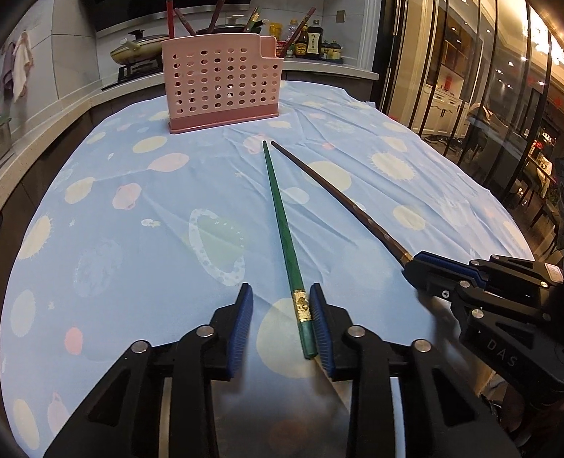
### Give me the range from the camera to point (143, 252). In centimeters, please. Round it. Just the number.
14

### From the camera's point of view, which is nearer: point (434, 195) or point (225, 88)?
point (434, 195)

### What distance separates point (178, 283) from the camera (centimeters)? Round it. Just the number.
13

### Is the separation between point (358, 140) and the camera under 60 cm? Yes or no?
yes

